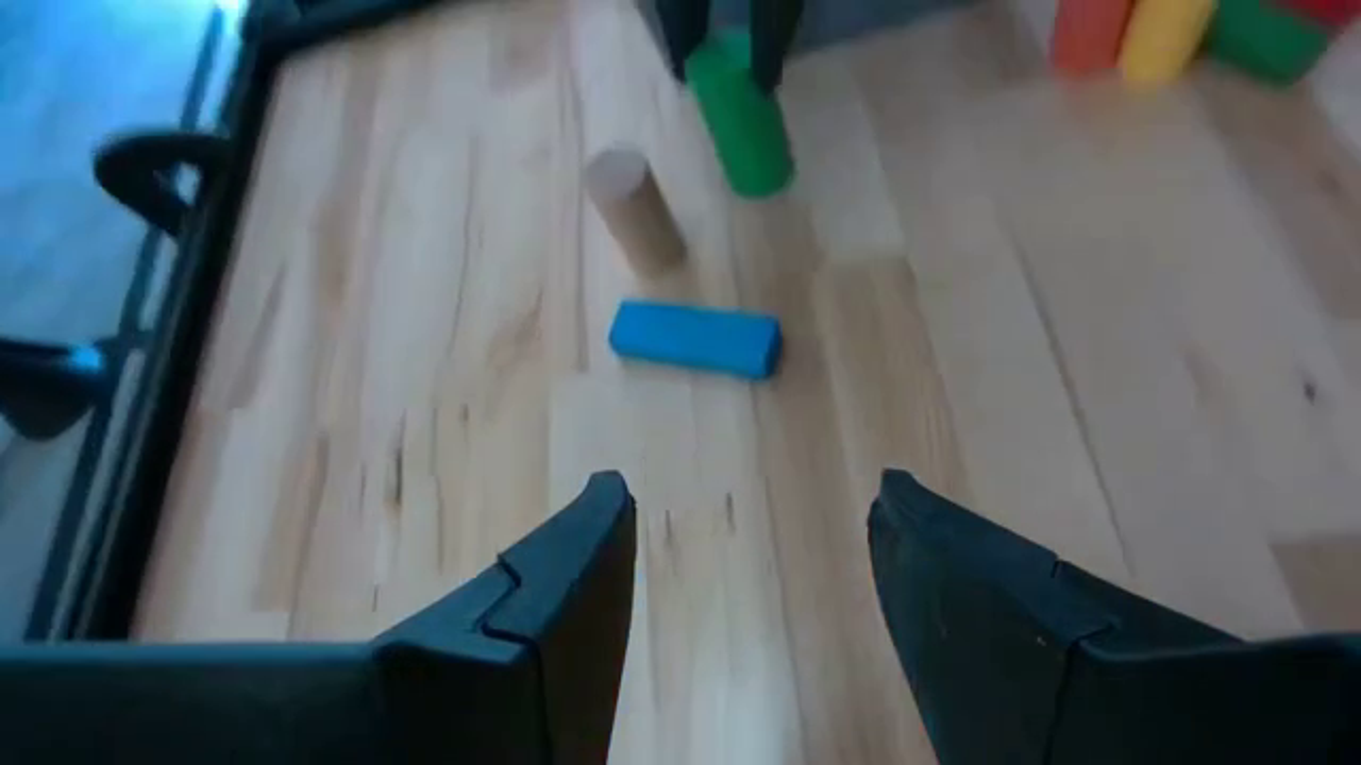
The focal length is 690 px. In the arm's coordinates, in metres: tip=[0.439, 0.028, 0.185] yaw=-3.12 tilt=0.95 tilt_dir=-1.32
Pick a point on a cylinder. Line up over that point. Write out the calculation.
Cylinder: pixel (622, 183)
Spot straight below the gripper: (859, 680)
Offset right in the picture: about -0.068 m
Offset up in the picture: about 0.192 m
Picture right, in the arm's axes = (cos(yaw), sin(yaw)) = (cos(-3.12), sin(-3.12)) = (-1.000, -0.022)
Picture up, in the arm's axes = (-sin(yaw), cos(yaw)) = (0.022, -1.000)
Move = offset right * picture right + offset up * picture up = -0.068 * (-1.000, -0.022) + 0.192 * (0.022, -1.000) = (0.072, -0.191) m
Goal = tip + move = (0.439, 0.028) + (0.072, -0.191) = (0.511, -0.163) m
Distance to move = sqrt(0.072^2 + (-0.191)^2) = 0.204 m
Already lined up (within 0.02 m)? 0.204 >= 0.02, so no
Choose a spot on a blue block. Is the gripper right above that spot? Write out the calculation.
Blue block: pixel (683, 336)
Spot straight below the gripper: (859, 680)
Offset right in the picture: about -0.056 m
Offset up in the picture: about 0.141 m
Picture right, in the arm's axes = (cos(yaw), sin(yaw)) = (cos(-3.12), sin(-3.12)) = (-1.000, -0.022)
Picture up, in the arm's axes = (-sin(yaw), cos(yaw)) = (0.022, -1.000)
Move = offset right * picture right + offset up * picture up = -0.056 * (-1.000, -0.022) + 0.141 * (0.022, -1.000) = (0.059, -0.140) m
Goal = tip + move = (0.439, 0.028) + (0.059, -0.140) = (0.498, -0.112) m
Distance to move = sqrt(0.059^2 + (-0.140)^2) = 0.152 m
Lined up (within 0.02 m)? 0.152 >= 0.02, so no
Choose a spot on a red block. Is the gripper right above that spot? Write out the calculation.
Red block: pixel (1079, 35)
Spot straight below the gripper: (859, 680)
Offset right in the picture: about 0.137 m
Offset up in the picture: about 0.258 m
Picture right, in the arm's axes = (cos(yaw), sin(yaw)) = (cos(-3.12), sin(-3.12)) = (-1.000, -0.022)
Picture up, in the arm's axes = (-sin(yaw), cos(yaw)) = (0.022, -1.000)
Move = offset right * picture right + offset up * picture up = 0.137 * (-1.000, -0.022) + 0.258 * (0.022, -1.000) = (-0.131, -0.261) m
Goal = tip + move = (0.439, 0.028) + (-0.131, -0.261) = (0.308, -0.233) m
Distance to move = sqrt((-0.131)^2 + (-0.261)^2) = 0.292 m
Lined up (within 0.02 m)? 0.292 >= 0.02, so no
